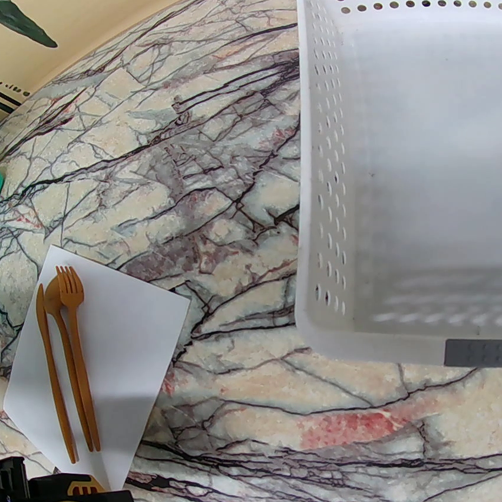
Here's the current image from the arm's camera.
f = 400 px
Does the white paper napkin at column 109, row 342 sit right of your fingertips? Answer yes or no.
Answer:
No.
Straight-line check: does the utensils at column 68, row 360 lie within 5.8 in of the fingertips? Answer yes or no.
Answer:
No.
